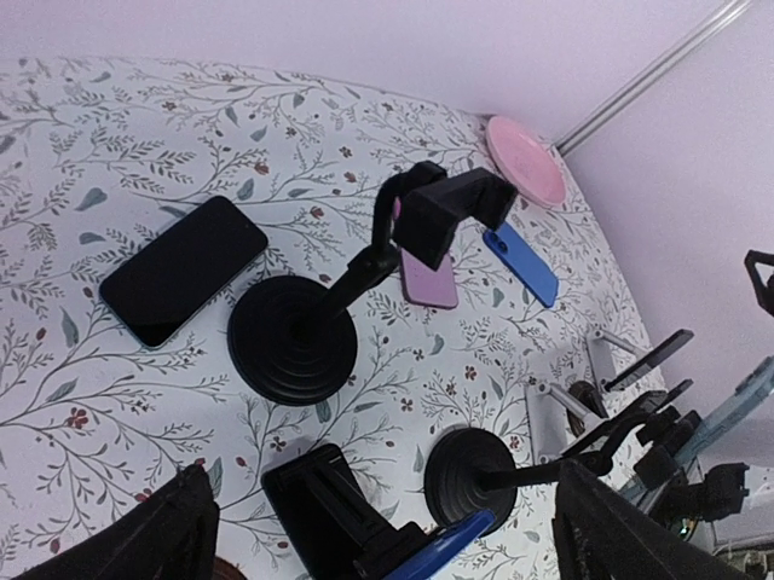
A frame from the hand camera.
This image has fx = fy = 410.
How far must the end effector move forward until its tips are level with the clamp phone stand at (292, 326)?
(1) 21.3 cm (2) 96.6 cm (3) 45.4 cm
(1) 21.3 cm
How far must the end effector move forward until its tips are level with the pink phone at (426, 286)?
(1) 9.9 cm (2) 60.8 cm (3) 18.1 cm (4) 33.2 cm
(4) 33.2 cm
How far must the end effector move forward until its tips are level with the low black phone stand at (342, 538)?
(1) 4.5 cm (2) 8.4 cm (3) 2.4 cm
(2) 8.4 cm
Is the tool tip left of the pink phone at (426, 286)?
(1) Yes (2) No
(1) Yes
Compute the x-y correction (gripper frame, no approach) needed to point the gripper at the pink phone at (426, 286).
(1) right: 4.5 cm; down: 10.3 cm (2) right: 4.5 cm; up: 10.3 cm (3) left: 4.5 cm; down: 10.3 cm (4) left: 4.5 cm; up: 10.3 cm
(1) right: 4.5 cm; down: 10.3 cm
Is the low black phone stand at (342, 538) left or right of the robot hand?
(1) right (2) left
(2) left
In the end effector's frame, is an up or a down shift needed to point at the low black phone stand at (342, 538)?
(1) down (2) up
(1) down
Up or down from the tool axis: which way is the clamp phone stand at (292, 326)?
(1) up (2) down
(2) down
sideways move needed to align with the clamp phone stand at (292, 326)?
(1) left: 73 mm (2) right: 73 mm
(1) left: 73 mm
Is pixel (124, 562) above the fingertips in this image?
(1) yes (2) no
(2) no
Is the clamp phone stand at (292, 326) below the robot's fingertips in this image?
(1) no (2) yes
(1) no
